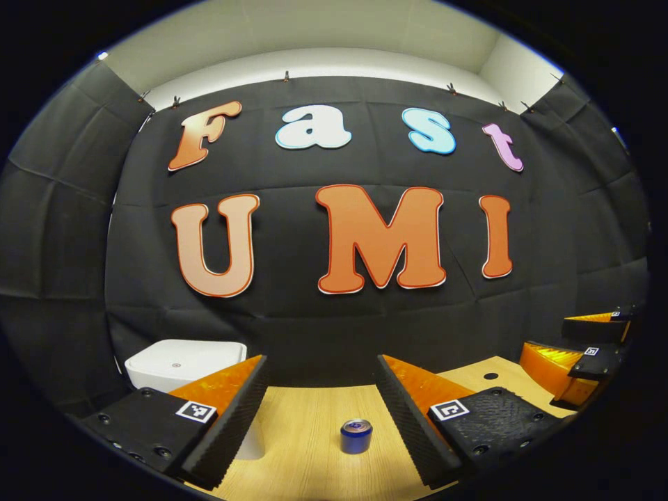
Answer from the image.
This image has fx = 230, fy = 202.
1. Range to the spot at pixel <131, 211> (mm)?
561 millimeters.
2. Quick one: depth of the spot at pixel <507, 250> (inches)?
23.6 inches.
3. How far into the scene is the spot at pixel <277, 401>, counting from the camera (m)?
0.544 meters.
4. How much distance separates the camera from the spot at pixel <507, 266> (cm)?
59.6 centimeters.
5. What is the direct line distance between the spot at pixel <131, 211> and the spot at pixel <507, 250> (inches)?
53.6 inches.
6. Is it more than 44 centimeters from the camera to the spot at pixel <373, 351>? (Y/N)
Y.
